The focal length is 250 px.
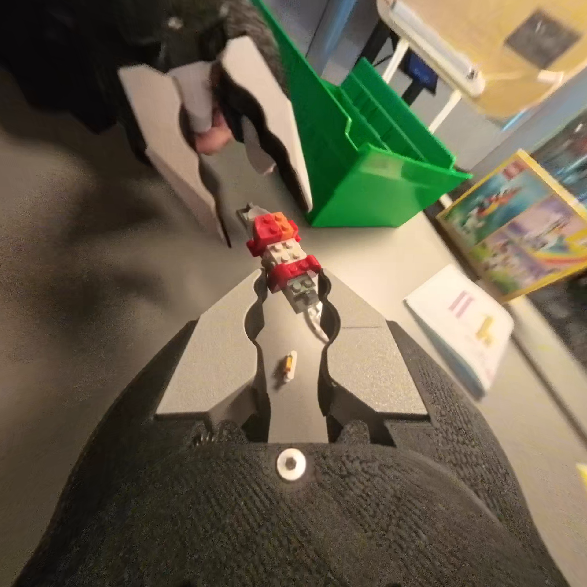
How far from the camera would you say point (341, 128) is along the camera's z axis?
21.0 cm

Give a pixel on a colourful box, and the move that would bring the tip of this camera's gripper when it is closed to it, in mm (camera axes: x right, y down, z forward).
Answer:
[521,228], offset (347, -85, 222)

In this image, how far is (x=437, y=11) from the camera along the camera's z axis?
0.363m

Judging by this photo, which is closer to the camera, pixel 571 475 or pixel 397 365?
pixel 397 365

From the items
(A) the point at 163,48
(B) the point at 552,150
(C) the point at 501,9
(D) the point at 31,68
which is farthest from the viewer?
(B) the point at 552,150

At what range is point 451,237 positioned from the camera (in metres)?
0.455

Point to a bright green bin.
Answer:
(365, 165)

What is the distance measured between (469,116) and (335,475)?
15.913 feet

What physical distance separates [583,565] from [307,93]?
479 millimetres

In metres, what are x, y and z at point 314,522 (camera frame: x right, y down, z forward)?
(0.004, 0.040, 0.043)

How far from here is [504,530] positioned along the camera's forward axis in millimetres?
44

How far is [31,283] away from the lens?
13.5 cm

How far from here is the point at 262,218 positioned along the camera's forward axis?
0.144 m

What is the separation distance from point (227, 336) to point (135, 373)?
8.5 centimetres

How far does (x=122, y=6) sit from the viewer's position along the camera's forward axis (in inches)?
4.87

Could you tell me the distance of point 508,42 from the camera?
0.318 m

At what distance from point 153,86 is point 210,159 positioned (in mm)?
133

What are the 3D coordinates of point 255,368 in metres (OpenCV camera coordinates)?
(-0.012, 0.023, 0.075)

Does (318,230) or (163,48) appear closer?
(163,48)
